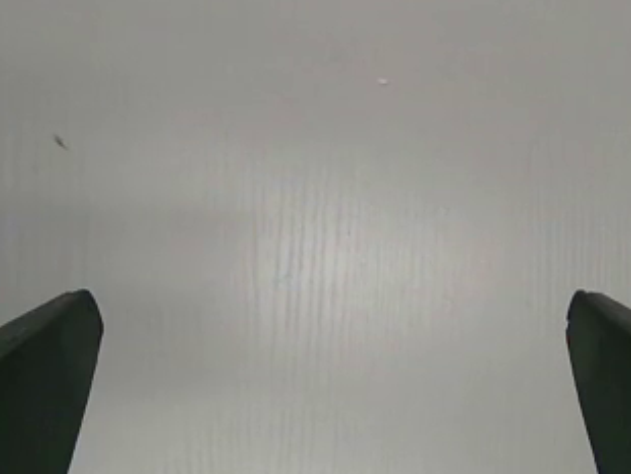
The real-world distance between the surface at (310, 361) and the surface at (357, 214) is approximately 6cm.
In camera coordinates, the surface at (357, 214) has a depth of 34cm.
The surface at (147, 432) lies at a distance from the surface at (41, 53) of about 15cm.
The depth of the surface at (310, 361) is 33cm.
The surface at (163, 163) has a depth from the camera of 32cm.
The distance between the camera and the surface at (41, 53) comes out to 30cm.
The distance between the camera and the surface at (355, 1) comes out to 33cm.
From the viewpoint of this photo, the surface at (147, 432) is 32cm away.
